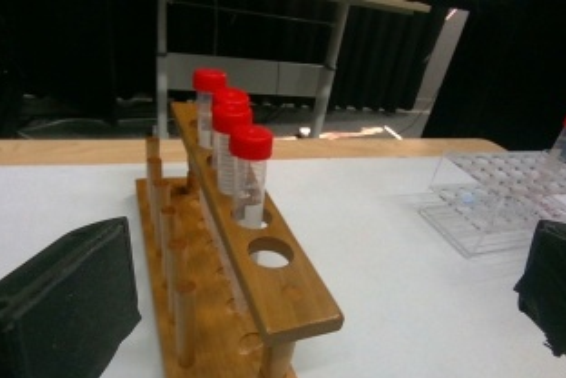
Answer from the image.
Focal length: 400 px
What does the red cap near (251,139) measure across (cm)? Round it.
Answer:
2 cm
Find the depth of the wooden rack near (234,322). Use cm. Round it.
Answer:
24 cm
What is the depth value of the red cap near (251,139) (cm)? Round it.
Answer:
18 cm
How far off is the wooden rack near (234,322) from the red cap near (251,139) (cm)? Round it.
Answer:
12 cm
